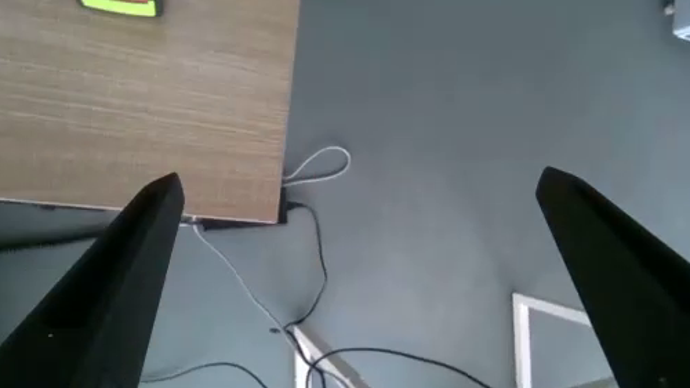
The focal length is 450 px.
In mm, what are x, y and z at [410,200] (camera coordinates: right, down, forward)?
(186, 20, 1302)

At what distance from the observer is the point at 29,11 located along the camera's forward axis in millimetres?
322

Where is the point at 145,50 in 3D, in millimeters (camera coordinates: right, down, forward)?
(-159, -115, 352)

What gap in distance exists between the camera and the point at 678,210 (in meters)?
1.71

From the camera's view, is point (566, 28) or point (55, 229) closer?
point (55, 229)

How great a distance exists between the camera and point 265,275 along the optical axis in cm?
114.1

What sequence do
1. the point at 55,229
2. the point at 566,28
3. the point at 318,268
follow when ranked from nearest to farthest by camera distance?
the point at 55,229, the point at 318,268, the point at 566,28

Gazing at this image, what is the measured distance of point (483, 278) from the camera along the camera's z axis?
1.39 metres

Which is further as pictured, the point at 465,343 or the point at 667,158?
the point at 667,158

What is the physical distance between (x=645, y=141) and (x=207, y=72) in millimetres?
1753

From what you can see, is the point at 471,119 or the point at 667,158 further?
the point at 667,158

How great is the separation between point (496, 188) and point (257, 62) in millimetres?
1167

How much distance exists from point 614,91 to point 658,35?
12.33 inches

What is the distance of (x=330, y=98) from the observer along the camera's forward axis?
121.9cm

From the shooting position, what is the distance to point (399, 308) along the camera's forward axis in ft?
4.20

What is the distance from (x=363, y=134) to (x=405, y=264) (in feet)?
1.27

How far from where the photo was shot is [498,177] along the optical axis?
4.660ft

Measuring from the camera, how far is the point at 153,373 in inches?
40.92

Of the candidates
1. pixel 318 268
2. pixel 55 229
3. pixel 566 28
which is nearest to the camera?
pixel 55 229

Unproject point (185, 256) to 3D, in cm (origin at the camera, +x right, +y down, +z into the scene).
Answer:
(-38.9, 15.1, 106.9)

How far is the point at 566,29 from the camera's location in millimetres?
1537

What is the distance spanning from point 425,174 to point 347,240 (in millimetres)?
309

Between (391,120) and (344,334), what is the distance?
60.9 cm
